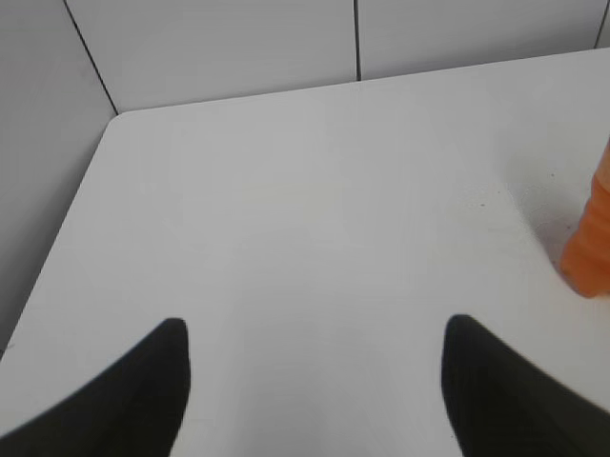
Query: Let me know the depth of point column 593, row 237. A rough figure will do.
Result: 37 cm.
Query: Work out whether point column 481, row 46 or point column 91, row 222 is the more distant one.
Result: Point column 481, row 46.
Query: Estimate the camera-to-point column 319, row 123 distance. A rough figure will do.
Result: 62 cm.
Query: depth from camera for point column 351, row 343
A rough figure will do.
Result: 38 cm.
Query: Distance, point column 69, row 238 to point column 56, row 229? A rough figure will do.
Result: 7 cm.
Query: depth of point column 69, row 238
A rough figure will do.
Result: 52 cm.
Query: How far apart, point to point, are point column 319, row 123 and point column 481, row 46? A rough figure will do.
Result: 26 cm.
